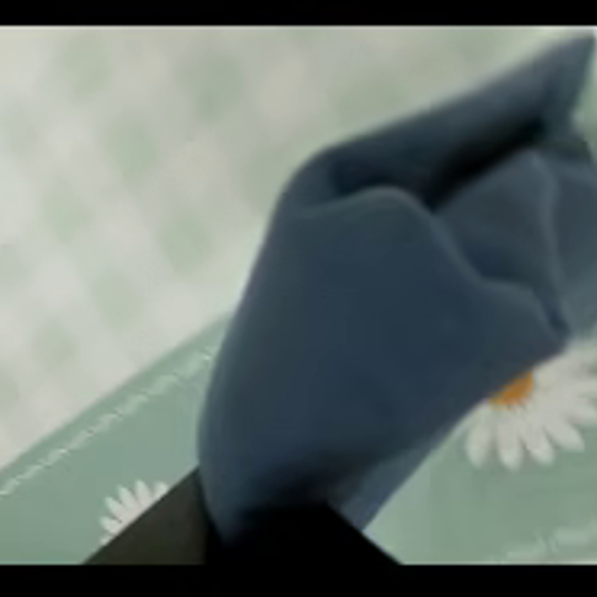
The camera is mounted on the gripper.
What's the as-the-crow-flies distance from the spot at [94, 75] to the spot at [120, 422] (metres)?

approx. 0.278 metres

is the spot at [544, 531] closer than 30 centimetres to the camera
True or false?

false

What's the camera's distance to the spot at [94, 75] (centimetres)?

approx. 55.6 centimetres

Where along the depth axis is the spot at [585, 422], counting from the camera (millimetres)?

approx. 462 millimetres

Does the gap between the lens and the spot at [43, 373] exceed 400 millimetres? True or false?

true

